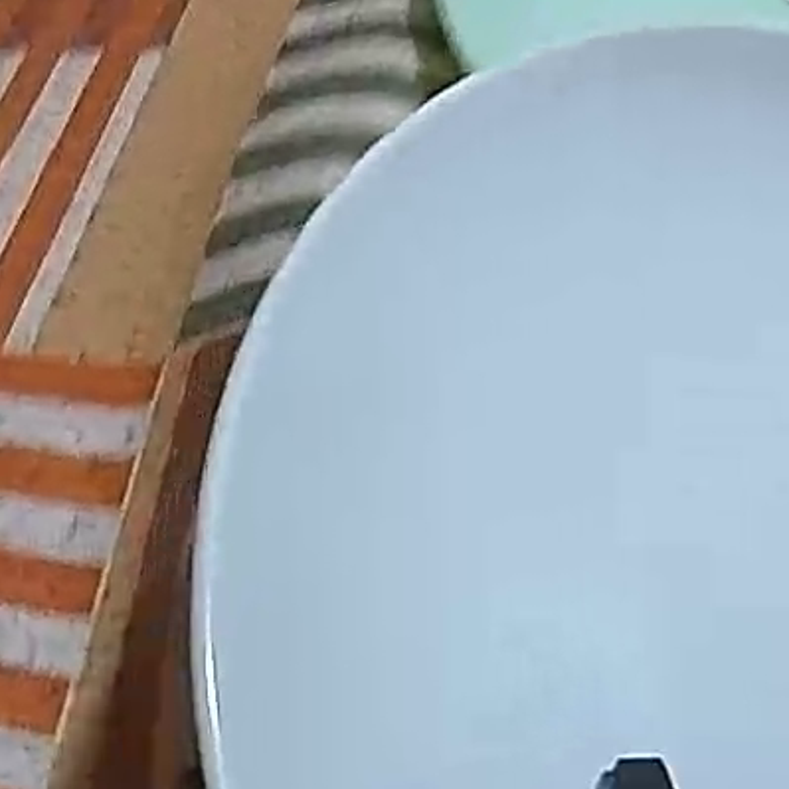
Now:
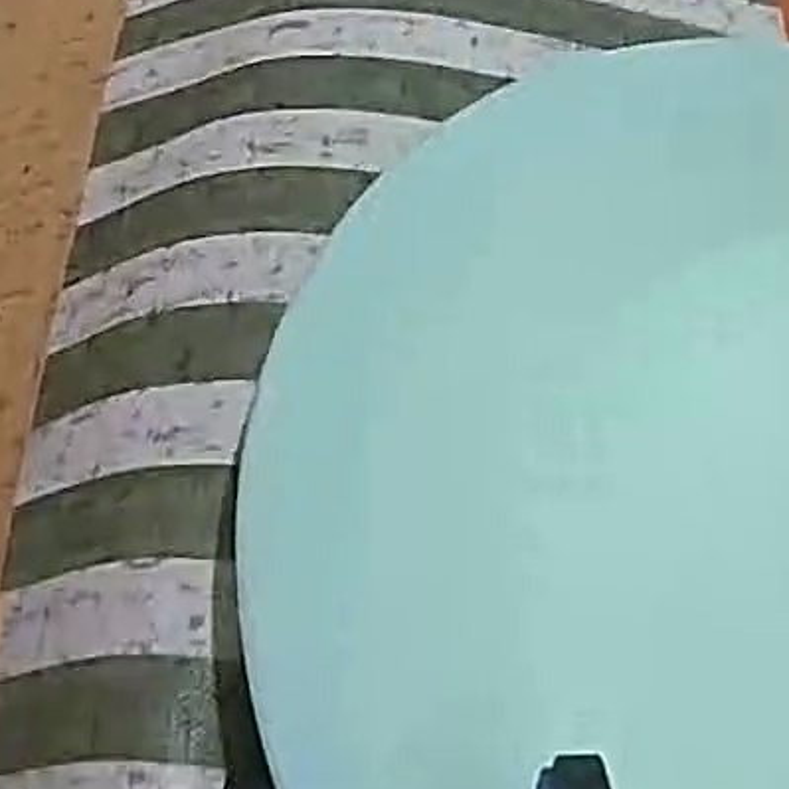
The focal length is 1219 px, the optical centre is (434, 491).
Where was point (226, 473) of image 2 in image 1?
[366, 136]
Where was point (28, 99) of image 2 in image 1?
out of view
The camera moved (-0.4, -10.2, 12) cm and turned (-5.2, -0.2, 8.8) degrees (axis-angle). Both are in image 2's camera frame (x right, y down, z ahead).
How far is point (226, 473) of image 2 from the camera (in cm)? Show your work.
Match in image 1: (366, 136)
Lens distortion: too large to triangulate
Estimated depth ≈ 14.6 cm
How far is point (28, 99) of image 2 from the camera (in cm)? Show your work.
Match in image 1: out of view, so can't triangulate
Estimated depth ≈ 19.8 cm
